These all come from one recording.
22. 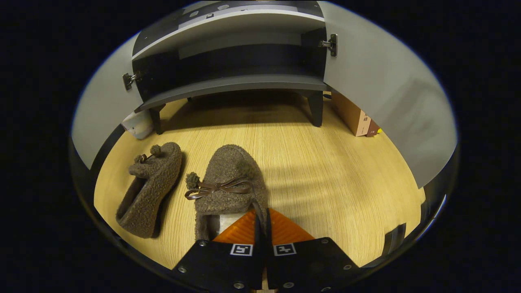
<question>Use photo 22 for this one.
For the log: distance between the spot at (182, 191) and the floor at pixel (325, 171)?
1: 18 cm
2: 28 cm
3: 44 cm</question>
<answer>2: 28 cm</answer>
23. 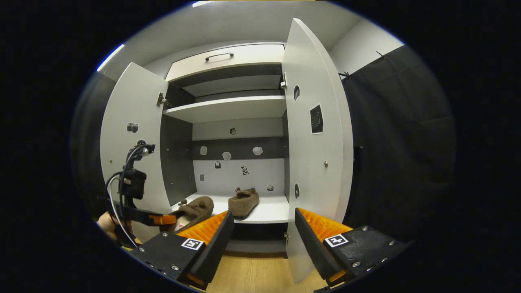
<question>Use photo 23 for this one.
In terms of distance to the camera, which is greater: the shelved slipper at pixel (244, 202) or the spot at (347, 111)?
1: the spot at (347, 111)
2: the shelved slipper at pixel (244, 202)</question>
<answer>2: the shelved slipper at pixel (244, 202)</answer>
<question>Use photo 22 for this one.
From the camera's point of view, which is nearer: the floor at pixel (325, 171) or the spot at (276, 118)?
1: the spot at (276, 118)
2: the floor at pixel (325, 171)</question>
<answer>2: the floor at pixel (325, 171)</answer>
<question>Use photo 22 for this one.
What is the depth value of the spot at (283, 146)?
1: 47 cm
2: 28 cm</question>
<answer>2: 28 cm</answer>
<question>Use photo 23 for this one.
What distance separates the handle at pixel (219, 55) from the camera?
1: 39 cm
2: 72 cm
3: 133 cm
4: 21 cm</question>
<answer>1: 39 cm</answer>
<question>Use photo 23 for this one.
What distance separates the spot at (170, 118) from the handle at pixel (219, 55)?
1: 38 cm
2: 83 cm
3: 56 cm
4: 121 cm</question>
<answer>1: 38 cm</answer>
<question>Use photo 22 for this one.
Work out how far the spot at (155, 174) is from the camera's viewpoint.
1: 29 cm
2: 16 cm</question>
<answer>2: 16 cm</answer>
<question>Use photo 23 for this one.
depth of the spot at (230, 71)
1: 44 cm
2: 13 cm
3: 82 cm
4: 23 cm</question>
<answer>1: 44 cm</answer>
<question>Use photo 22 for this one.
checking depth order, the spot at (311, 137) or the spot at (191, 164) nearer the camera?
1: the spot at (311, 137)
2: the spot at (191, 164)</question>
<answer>2: the spot at (191, 164)</answer>
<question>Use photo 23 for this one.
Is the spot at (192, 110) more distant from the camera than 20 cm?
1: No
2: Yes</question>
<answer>2: Yes</answer>
